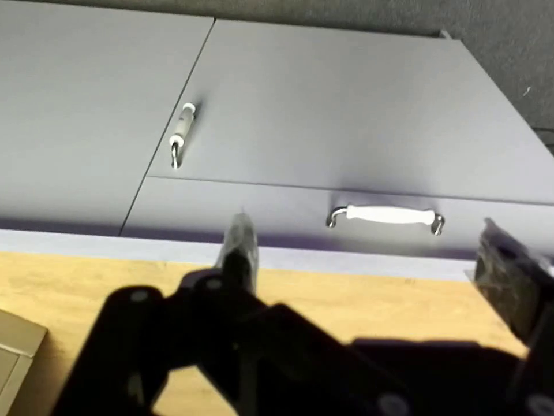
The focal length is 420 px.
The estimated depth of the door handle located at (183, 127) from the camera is 55.2 cm.
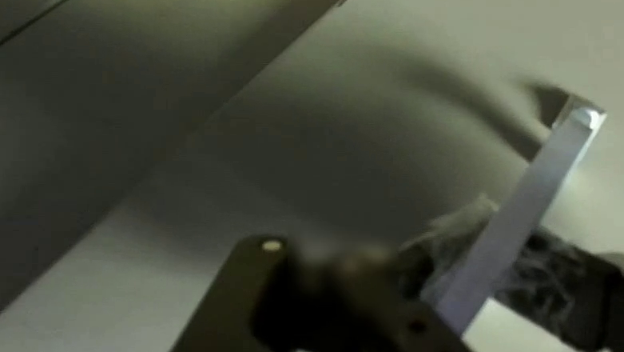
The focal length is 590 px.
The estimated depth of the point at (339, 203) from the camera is 20.8 cm.
